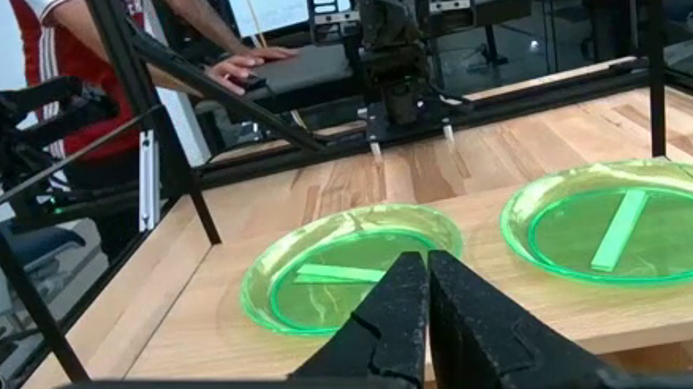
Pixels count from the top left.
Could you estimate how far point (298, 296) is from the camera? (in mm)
Looks like 361 mm.
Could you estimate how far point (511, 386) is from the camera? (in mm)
Looks like 56 mm.
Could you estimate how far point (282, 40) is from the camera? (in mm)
Looks like 3270 mm.
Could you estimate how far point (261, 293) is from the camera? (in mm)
Looks like 369 mm.
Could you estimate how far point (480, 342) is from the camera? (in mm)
Looks like 66 mm.
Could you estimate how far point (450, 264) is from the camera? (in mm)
Looks like 96 mm.
